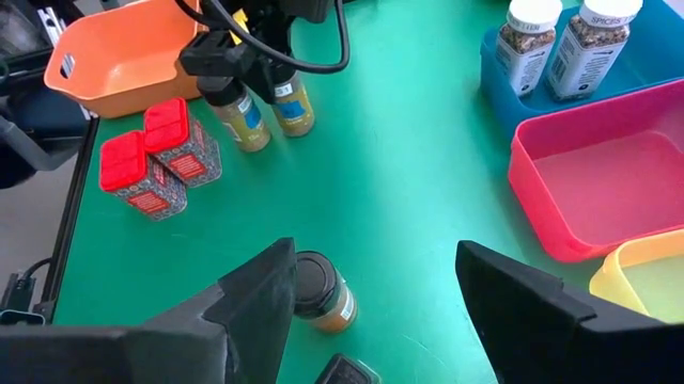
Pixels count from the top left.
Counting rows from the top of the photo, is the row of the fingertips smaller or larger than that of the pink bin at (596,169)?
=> Larger
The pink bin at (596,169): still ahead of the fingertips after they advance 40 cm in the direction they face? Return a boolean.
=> False
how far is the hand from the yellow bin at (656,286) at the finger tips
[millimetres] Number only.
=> 318
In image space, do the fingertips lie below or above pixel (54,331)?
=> Above
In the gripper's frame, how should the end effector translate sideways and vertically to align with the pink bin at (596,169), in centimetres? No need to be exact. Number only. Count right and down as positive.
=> (24, 4)
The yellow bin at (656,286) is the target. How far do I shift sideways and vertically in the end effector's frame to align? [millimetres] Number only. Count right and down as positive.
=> (253, 120)
